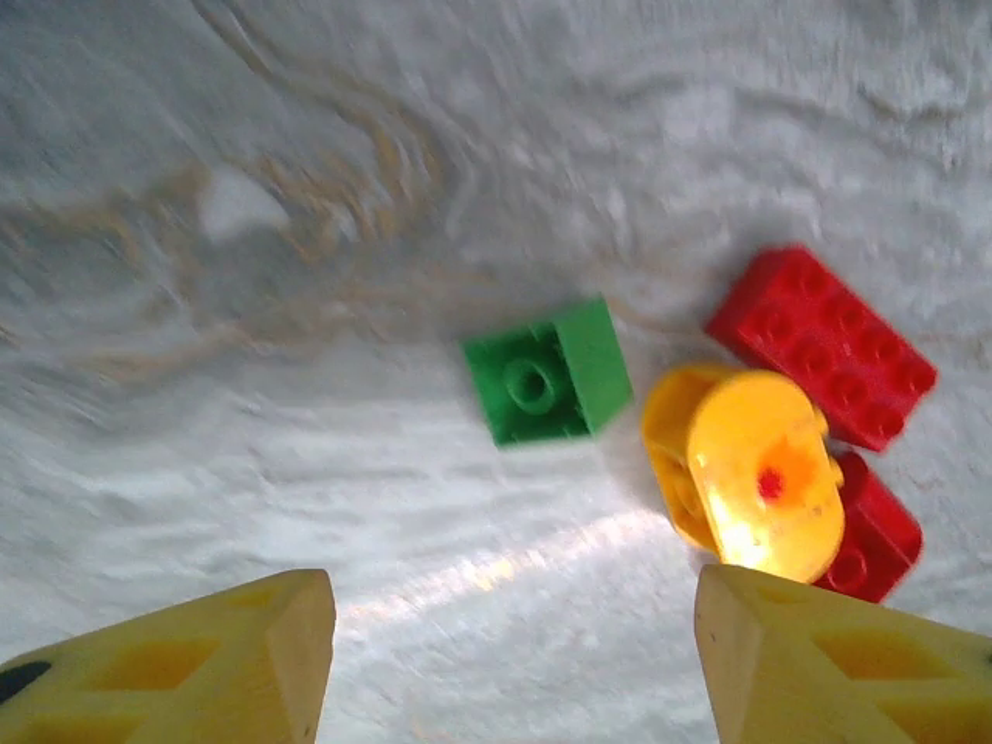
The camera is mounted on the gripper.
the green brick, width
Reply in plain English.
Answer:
My estimate is 4.0 cm.
